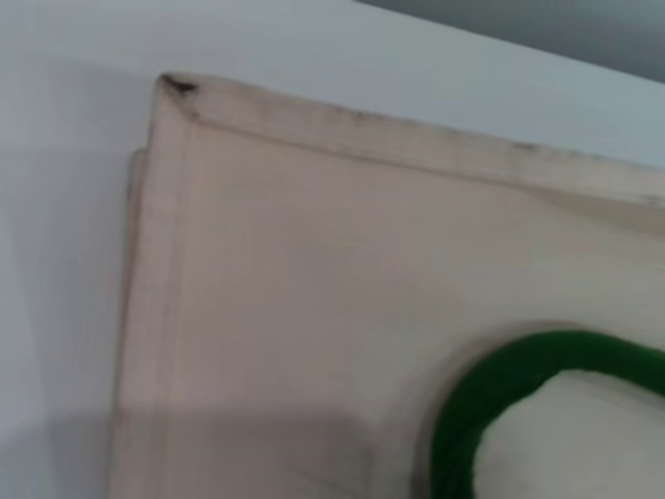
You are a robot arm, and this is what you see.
How much distance separates the camera from the surface at (250, 50)?
(a) 114 millimeters (b) 682 millimeters (c) 376 millimeters (d) 208 millimeters

c

How far does the surface at (433, 102) lie from the point of view of this shot?
(a) 2473 millimeters (b) 417 millimeters (c) 1366 millimeters (d) 754 millimeters

b

What distance separates the surface at (433, 102) from the surface at (250, 50)?
(a) 70 millimeters (b) 40 millimeters (c) 23 millimeters (d) 124 millimeters

d

